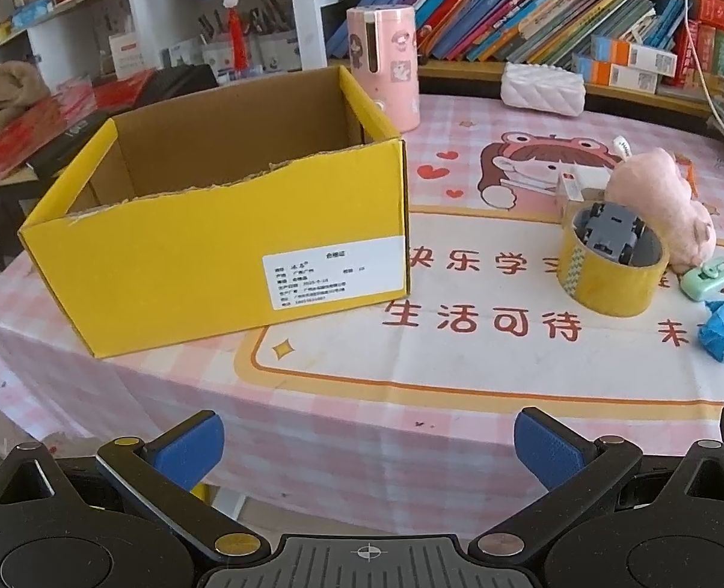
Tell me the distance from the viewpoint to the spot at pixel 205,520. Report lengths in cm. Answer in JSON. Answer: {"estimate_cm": 6.5}
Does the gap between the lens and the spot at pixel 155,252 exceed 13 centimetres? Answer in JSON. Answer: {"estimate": true}
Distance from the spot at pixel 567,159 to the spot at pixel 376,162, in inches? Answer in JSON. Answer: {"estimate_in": 13.2}
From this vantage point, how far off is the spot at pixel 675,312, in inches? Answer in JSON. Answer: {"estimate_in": 10.8}
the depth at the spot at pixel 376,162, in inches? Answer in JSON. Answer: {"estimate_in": 9.4}
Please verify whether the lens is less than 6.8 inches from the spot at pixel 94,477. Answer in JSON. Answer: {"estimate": true}
